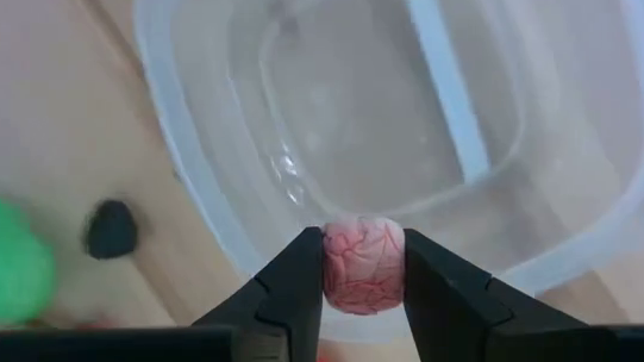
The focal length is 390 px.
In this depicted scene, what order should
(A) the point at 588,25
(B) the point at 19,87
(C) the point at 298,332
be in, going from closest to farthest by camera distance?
(C) the point at 298,332 → (A) the point at 588,25 → (B) the point at 19,87

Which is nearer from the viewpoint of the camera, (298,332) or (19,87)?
(298,332)

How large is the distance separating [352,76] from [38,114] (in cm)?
15.3

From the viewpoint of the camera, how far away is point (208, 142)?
185mm

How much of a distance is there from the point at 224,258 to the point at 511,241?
0.139 metres

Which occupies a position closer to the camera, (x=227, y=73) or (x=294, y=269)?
(x=294, y=269)

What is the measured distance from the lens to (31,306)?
6.79 inches

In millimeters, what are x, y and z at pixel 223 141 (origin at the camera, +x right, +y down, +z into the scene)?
(-47, -19, 185)

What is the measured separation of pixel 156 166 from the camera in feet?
0.620

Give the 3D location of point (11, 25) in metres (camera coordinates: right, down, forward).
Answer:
(-0.147, -0.073, 0.185)

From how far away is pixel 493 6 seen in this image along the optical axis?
0.166 metres

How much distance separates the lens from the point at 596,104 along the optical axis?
0.558 feet

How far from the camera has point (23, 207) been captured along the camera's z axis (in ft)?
0.643

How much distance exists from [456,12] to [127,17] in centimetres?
15.0

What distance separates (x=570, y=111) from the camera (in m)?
0.171

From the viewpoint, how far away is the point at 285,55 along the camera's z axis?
0.176 meters

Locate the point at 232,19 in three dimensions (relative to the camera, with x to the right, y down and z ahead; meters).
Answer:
(-0.041, -0.074, 0.177)

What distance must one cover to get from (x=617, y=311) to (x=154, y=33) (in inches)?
10.17

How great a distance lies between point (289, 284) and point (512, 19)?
0.520 ft

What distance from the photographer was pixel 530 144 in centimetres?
17.4

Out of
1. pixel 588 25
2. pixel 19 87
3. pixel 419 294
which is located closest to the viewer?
pixel 419 294

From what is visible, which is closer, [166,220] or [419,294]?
[419,294]

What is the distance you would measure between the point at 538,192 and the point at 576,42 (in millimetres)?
68
